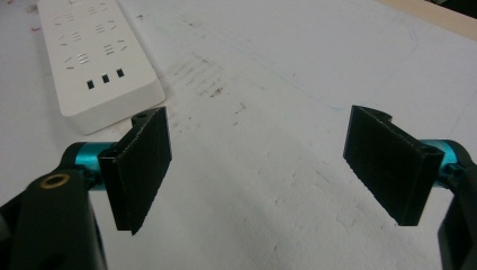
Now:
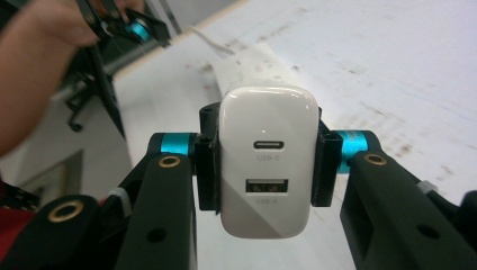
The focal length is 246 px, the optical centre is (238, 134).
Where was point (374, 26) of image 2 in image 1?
out of view
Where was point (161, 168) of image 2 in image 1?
on the gripper
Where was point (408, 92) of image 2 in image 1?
[231, 45]
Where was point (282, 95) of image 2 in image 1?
moved
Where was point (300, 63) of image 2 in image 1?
[146, 12]
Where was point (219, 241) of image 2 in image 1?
hidden
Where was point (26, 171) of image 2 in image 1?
out of view
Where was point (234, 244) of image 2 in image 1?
hidden
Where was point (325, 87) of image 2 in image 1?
[165, 37]
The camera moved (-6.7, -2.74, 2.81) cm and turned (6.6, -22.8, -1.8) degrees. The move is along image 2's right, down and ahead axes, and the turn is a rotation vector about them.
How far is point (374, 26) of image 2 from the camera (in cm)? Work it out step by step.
Match in image 1: out of view, so can't triangulate
Depth ≈ 34.5 cm
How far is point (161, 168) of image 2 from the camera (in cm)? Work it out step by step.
Match in image 1: it moves with the camera, so can't triangulate
Depth ≈ 7.3 cm
